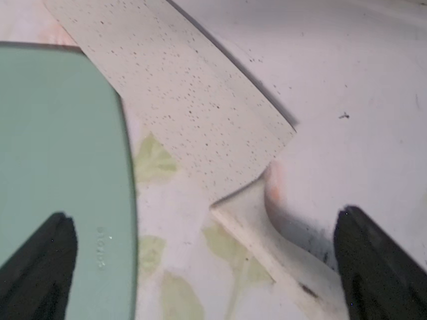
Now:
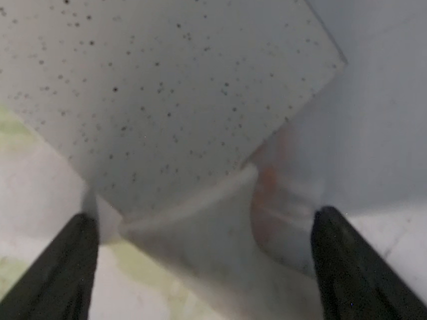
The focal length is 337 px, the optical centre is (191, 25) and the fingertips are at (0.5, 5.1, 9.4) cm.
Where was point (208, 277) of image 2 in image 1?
[247, 228]
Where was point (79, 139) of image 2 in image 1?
[193, 165]
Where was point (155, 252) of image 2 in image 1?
[223, 216]
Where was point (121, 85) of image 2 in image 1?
[208, 142]
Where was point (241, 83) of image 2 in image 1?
[254, 141]
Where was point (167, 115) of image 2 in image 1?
[226, 155]
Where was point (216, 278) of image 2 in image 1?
[251, 228]
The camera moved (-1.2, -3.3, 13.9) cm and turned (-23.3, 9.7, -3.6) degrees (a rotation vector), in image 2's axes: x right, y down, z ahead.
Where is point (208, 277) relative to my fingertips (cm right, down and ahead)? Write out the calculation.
In image 1: (247, 228)
Lens distortion: small
Corrected for the turn = (247, 228) rotated by (23.3, -9.7, 3.6) degrees = (178, 71)
Disparity in y = 71 - 277 = -206 px
Pixels from centre = 71 - 25 = 46 px
Depth = (focal length * move down - pixels from centre * move ahead) / disparity = (337 * (-3.3) - 46 * 13.9) / (-206) = (-1112.1 - 639.4) / (-206) = -1751.5 / (-206) = 8.5 cm
Right of the camera ≈ 0.4 cm
Down from the camera ≈ 5.9 cm
From the fingertips = (right, down, depth) - fingertips = (0.4, 5.9, 8.5) - (0.5, 5.1, 9.4) = (-0.1, 0.8, -0.9) cm
If I closed now, would that point be between the fingertips? yes
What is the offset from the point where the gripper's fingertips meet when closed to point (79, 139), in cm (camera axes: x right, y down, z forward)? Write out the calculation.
In image 1: (193, 165)
Lens distortion: small, but non-square pixels can throw off triangulation
Estimated depth ≈ 8.5 cm
Right of the camera ≈ -2.8 cm
Down from the camera ≈ 2.7 cm
From the fingertips = (right, down, depth) - fingertips = (-2.8, 2.7, 8.5) - (0.5, 5.1, 9.4) = (-3.3, -2.4, -0.9) cm
If I closed now, would that point be between the fingertips? no
